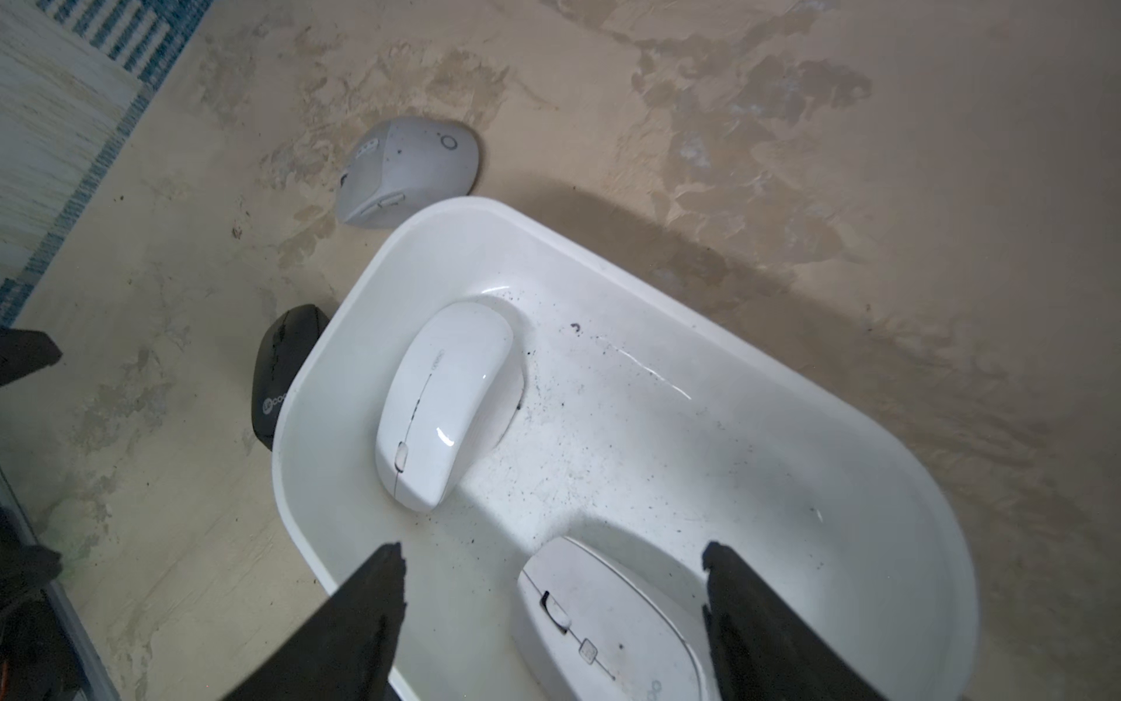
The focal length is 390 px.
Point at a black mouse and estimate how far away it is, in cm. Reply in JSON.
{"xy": [289, 339], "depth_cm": 25.7}
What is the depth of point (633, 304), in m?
0.158
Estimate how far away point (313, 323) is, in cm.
26.1
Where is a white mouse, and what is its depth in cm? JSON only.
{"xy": [453, 398], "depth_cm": 20.3}
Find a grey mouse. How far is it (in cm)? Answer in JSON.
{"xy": [414, 162], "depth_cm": 24.7}
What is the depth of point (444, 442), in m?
0.202
